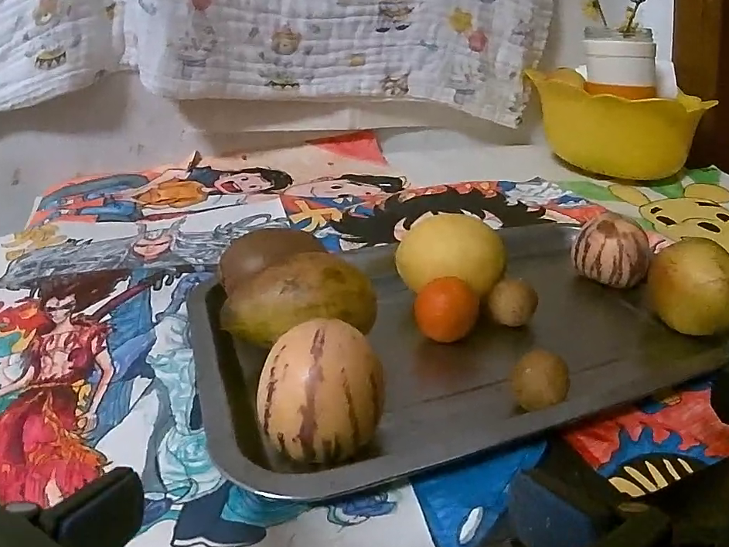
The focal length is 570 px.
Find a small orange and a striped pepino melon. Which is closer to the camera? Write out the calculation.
Small orange: at (447, 305), depth ~ 28.3 cm
Striped pepino melon: at (322, 378), depth ~ 20.2 cm
Compare the depths: 20.2 < 28.3
Answer: striped pepino melon
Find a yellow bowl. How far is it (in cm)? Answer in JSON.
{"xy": [606, 134], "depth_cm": 50.5}
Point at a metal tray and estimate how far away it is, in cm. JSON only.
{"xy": [451, 406], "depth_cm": 25.2}
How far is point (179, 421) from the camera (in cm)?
25.4
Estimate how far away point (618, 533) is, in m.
0.081
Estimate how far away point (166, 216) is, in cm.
49.3
